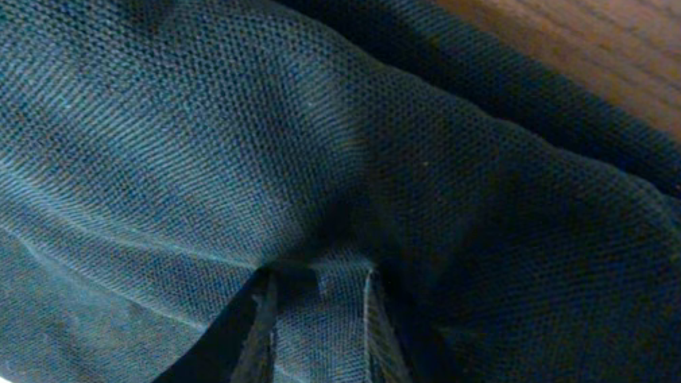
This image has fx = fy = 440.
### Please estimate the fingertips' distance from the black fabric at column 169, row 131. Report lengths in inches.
1.9 inches

